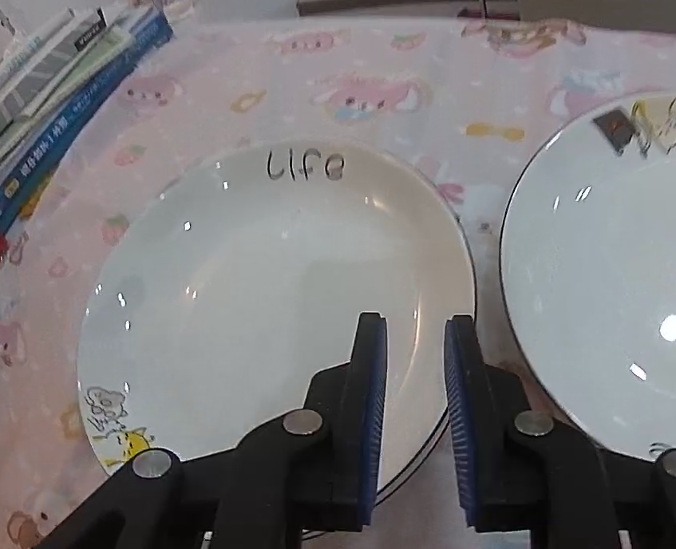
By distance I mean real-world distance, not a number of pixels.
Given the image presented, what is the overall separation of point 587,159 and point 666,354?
10.8 centimetres

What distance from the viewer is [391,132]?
299mm

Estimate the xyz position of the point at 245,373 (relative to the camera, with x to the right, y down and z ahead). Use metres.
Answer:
(-0.047, 0.051, 0.244)

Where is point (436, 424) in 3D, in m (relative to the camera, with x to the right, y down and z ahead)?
(0.034, 0.056, 0.173)

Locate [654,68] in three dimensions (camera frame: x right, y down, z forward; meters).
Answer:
(0.208, -0.132, 0.254)

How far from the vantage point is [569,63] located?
279mm

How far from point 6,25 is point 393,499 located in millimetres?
2409

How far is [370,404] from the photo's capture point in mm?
92

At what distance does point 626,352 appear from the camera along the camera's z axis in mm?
187

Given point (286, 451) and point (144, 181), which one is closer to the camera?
point (286, 451)

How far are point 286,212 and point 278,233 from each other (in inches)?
0.49

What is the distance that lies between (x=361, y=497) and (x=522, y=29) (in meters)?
0.35

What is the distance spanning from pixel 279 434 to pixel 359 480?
1.5 centimetres

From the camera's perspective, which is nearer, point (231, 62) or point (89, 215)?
point (89, 215)

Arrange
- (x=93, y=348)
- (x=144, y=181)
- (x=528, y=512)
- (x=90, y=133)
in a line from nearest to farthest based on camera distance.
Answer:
1. (x=528, y=512)
2. (x=93, y=348)
3. (x=144, y=181)
4. (x=90, y=133)

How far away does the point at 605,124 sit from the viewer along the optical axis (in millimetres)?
222

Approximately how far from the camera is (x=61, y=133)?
1.392 ft

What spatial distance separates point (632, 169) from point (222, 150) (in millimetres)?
276

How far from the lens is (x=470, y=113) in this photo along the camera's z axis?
0.938 feet

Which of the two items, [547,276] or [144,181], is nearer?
[547,276]

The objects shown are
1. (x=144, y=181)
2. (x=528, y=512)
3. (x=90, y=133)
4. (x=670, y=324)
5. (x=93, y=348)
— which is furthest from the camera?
(x=90, y=133)

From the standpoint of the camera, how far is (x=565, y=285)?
21.2 cm

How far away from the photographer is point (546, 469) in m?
0.07
